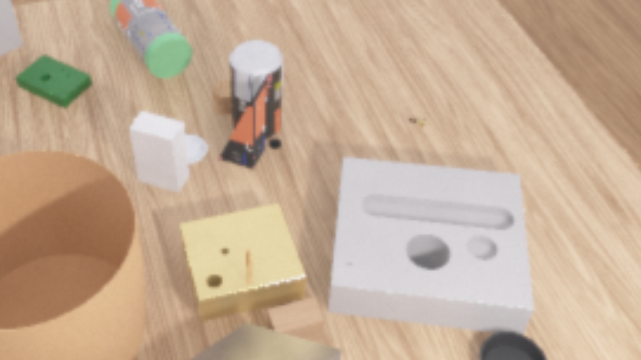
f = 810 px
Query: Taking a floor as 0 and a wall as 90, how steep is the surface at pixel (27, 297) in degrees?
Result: 0
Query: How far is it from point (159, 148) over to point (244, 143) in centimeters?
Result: 11
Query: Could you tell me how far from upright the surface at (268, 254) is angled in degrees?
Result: 90
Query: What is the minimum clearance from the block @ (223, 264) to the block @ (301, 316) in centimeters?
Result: 2
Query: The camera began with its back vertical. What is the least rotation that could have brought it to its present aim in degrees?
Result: 48
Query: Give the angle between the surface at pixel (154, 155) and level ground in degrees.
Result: 90
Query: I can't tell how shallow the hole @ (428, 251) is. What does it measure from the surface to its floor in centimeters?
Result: 5
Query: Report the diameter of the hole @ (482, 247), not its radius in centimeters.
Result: 3
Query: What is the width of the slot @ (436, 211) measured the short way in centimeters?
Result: 3
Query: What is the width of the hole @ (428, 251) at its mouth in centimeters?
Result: 5
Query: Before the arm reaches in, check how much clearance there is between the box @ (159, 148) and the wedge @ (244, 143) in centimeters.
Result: 5
